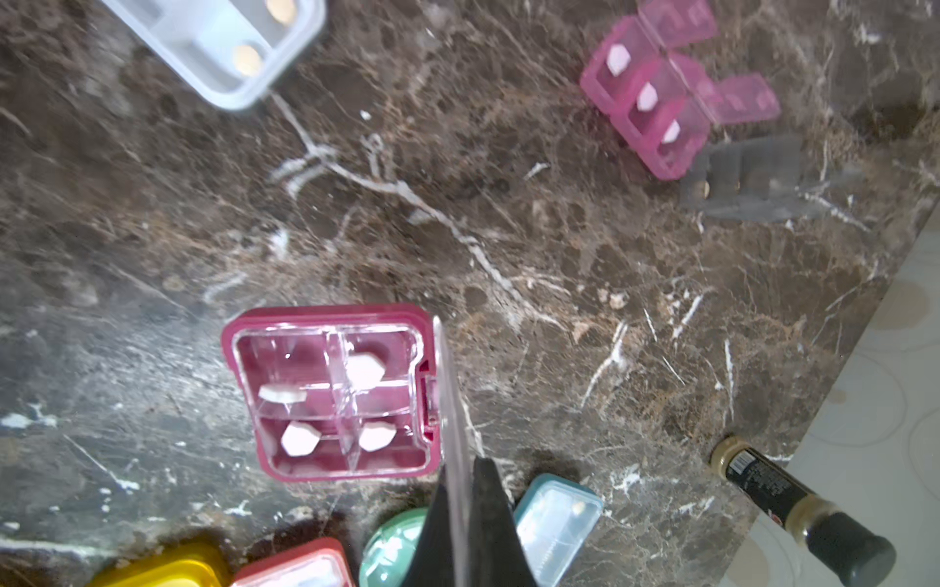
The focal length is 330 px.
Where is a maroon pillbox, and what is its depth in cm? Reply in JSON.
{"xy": [330, 391], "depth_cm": 11.5}
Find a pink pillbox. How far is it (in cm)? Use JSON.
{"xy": [646, 101], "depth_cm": 19.2}
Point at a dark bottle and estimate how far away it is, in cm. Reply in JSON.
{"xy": [793, 508], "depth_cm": 25.3}
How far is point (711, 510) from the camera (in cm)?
33.8
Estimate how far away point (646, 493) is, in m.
0.303
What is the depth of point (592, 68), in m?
0.188
